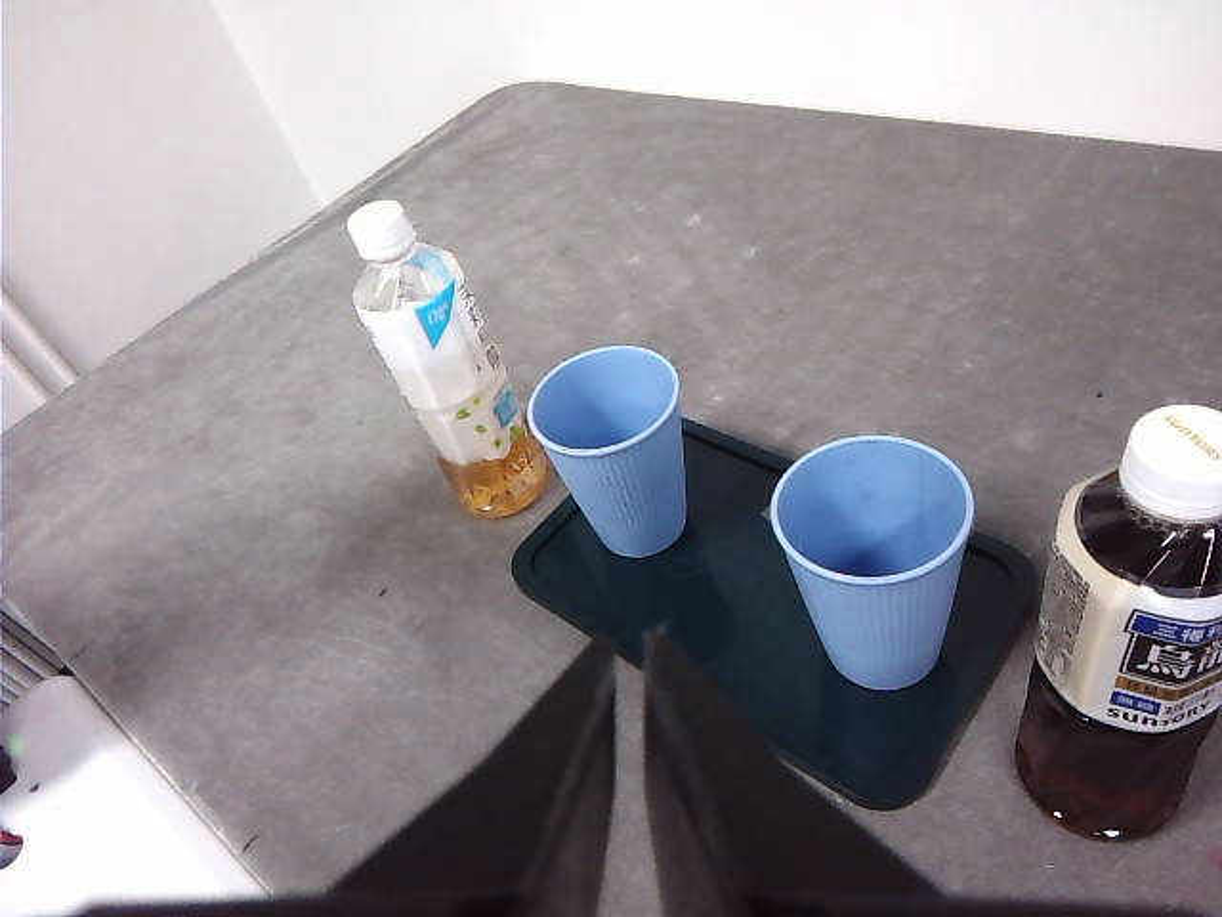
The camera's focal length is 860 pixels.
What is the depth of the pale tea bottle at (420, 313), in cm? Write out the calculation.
Actual span ≈ 20.9 cm
Endpoints: (366, 205), (519, 511)
Apparent span = √((519 - 366)² + (511 - 205)²) = 342 px
Distance = focal length × actual span / apparent span = 860 × 20.9 / 342 = 52.6 cm
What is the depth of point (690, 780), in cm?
8.4
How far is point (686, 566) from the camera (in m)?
0.50
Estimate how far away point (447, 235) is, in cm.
83.6
